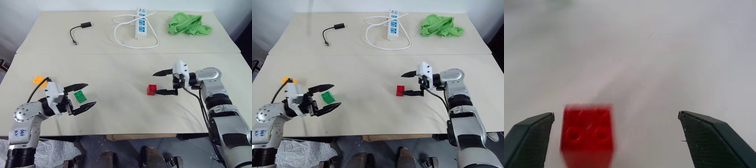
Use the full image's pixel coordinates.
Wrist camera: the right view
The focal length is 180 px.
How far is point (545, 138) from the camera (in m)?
0.09
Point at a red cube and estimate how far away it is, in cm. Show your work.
Pixel: (587, 136)
Endpoints: (561, 138), (612, 137)
Size in the image = sqrt((612 - 561)^2 + (138 - 137)^2) = 51 px
Real size: about 3.0 cm
Distance = focal length * real size / size in the image = 180 * 3.0 / 51 = 10.6 cm
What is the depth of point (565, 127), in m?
0.11
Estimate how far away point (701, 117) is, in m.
0.08
